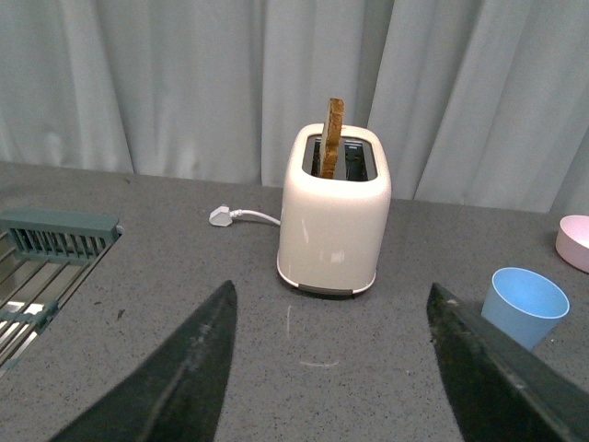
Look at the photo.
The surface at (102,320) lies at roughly 43.7 cm from the camera.
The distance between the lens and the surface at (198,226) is 61.3 cm.
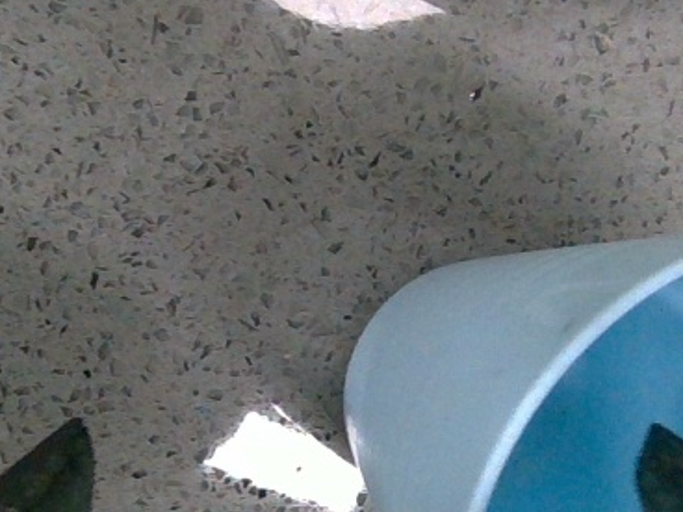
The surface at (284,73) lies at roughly 14.7 cm from the camera.
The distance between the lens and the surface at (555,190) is 16.4 cm.
